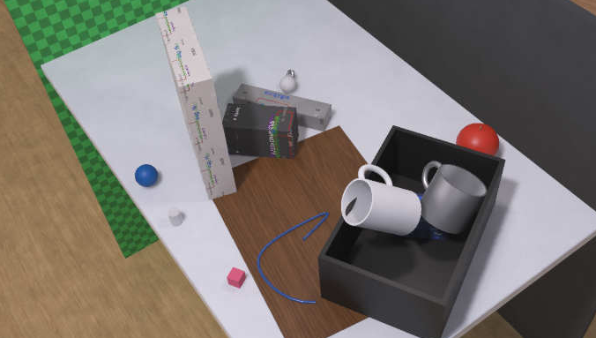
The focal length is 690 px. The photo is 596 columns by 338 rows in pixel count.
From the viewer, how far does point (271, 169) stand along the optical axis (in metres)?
1.306

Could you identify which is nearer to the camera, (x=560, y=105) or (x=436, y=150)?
(x=436, y=150)

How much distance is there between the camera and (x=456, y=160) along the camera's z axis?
117.2cm

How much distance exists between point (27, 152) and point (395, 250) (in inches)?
68.31

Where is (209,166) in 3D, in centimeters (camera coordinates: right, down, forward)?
(-15.5, -0.5, 120.3)

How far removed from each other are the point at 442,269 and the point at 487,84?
20.59 inches

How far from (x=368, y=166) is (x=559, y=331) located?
3.001ft

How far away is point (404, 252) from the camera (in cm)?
116.1

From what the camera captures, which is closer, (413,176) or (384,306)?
(384,306)

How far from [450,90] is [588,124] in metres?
0.392

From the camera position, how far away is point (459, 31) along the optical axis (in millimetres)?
1475

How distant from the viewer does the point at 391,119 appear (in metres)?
1.375

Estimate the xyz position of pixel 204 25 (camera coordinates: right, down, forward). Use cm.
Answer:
(-22.0, -33.6, 161.6)

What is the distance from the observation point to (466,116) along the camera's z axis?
1.368 m

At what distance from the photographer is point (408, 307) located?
1.010 metres

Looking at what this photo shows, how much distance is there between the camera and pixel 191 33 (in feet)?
3.734

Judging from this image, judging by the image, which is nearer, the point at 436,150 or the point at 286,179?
the point at 436,150
